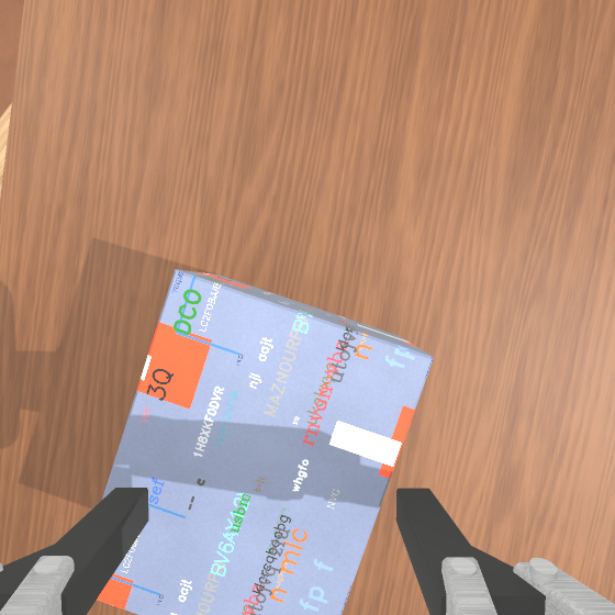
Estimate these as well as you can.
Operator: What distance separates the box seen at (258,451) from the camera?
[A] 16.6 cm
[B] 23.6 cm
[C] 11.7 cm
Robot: C
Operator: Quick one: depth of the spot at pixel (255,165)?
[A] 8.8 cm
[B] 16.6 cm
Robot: B
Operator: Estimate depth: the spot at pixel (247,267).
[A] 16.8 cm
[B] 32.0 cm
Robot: A
